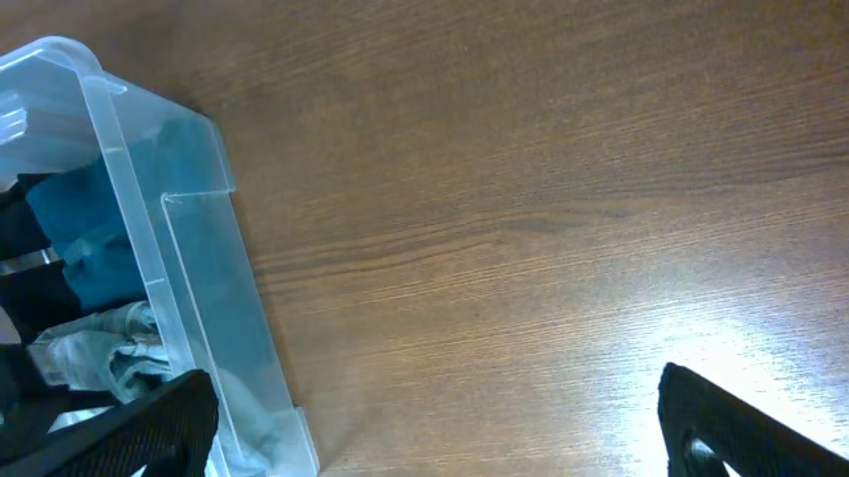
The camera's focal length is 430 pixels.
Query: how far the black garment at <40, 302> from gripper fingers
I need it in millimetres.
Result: roughly 431 mm
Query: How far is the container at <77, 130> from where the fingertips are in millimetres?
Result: roughly 379 mm
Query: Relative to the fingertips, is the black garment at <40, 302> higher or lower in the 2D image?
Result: higher
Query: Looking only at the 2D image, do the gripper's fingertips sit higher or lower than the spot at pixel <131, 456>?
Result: higher
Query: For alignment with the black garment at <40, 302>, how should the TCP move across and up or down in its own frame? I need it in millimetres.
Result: left 332 mm, down 135 mm
